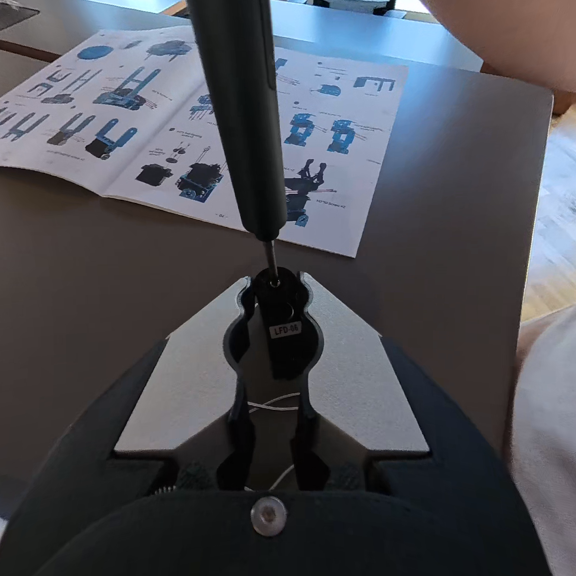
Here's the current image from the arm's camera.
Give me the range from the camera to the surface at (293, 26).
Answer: I'd say 57.2 inches.
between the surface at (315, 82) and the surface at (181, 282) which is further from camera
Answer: That would be the surface at (315, 82).
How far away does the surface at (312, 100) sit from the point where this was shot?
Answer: Estimated at 12.7 inches.
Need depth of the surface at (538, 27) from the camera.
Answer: Roughly 7.1 inches.
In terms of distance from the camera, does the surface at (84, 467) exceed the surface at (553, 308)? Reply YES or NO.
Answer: NO
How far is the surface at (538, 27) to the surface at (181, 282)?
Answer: They're about 9.9 inches apart.
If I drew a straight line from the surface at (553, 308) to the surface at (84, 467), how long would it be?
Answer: It comes to 71.4 inches.
